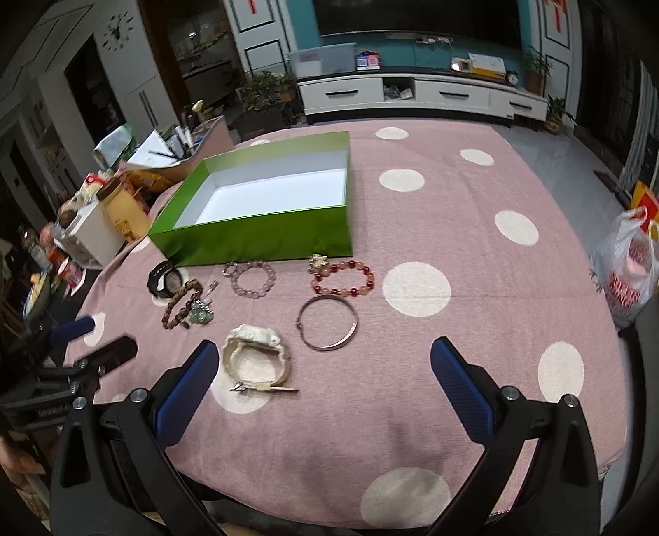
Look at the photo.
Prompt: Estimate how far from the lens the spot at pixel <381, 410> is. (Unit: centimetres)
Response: 18.4 cm

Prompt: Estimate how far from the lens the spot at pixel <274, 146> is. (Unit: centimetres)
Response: 38.9 cm

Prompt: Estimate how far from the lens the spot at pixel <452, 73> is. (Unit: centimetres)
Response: 125.9 cm

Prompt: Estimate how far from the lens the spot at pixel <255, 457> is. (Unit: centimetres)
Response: 17.1 cm

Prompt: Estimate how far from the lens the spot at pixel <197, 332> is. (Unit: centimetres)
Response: 26.2 cm

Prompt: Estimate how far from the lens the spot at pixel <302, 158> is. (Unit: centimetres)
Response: 40.5 cm

